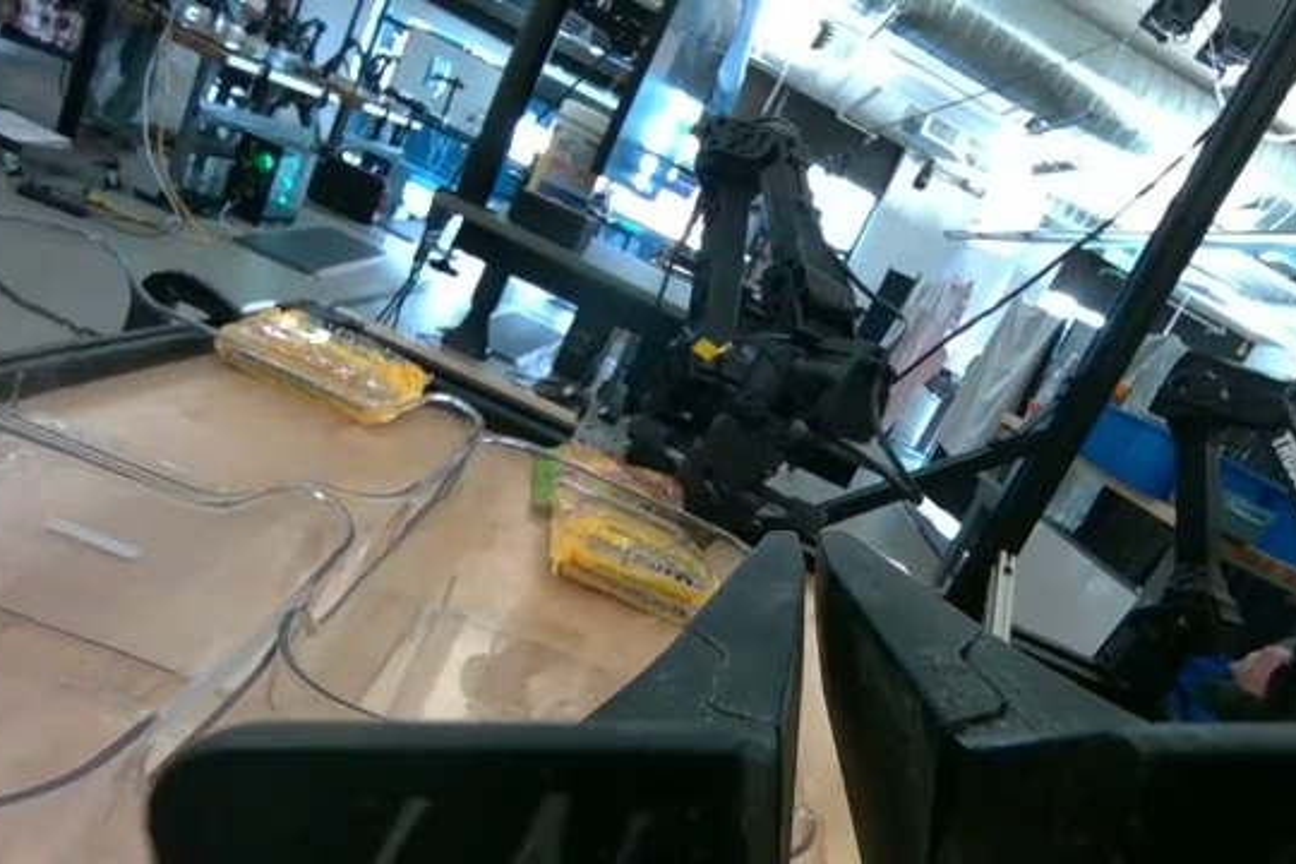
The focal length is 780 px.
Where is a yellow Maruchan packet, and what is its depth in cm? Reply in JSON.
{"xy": [313, 358], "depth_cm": 61.8}
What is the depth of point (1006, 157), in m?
4.885
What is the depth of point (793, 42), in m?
4.854
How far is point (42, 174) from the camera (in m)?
3.357
